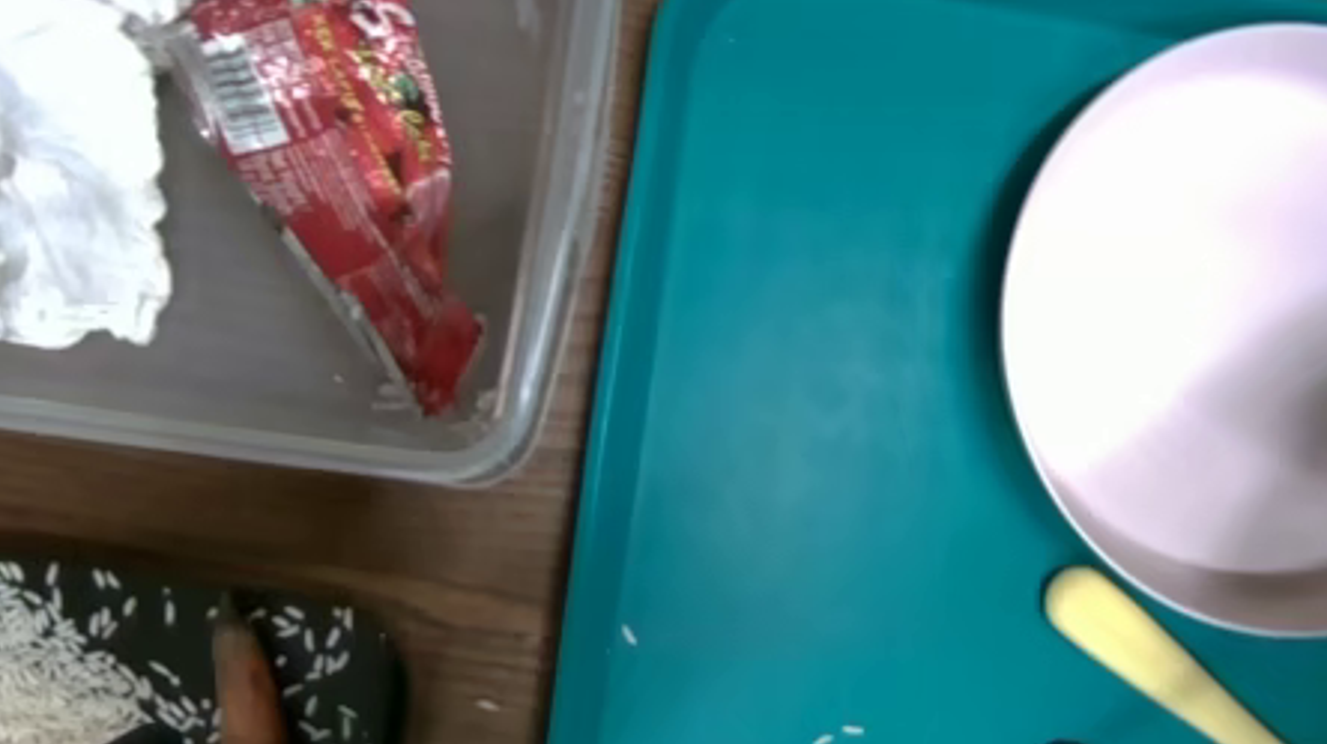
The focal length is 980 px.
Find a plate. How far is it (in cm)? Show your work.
Position in the image: (1283, 288)
Edges: (1283, 25), (1283, 631)
Apparent size = 631 - 25 = 606 px
True size ≈ 18.7 cm
Depth = focal length × true size / apparent size = 980 × 18.7 / 606 = 30.2 cm
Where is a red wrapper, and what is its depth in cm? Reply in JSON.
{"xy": [321, 118], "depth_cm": 27.9}
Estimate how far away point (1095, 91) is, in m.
0.311
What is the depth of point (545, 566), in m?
0.302
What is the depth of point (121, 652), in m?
0.290
